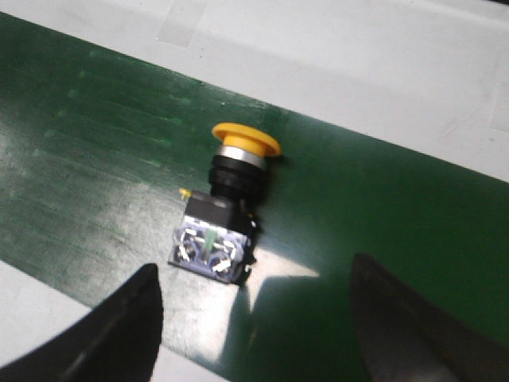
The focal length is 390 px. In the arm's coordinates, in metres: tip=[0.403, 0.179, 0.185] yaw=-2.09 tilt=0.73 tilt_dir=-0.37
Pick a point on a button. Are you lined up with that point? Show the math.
Button: pixel (225, 210)
Where the gripper would land if lowered vertically: (283, 305)
Gap right in the picture ≈ -0.024 m
Gap up in the picture ≈ 0.045 m
Picture right, in the arm's axes = (cos(yaw), sin(yaw)) = (cos(-2.09), sin(-2.09)) = (-0.496, -0.868)
Picture up, in the arm's axes = (-sin(yaw), cos(yaw)) = (0.868, -0.496)
Move = gap right · picture right + gap up · picture up = -0.024 · (-0.496, -0.868) + 0.045 · (0.868, -0.496) = (0.051, -0.001) m
Goal = tip + move = (0.403, 0.179) + (0.051, -0.001) = (0.454, 0.178) m
Length of the move = √(0.051² + (-0.001)²) = 0.051 m
Lined up (within 0.02 m)? 0.051 ≥ 0.02, so no
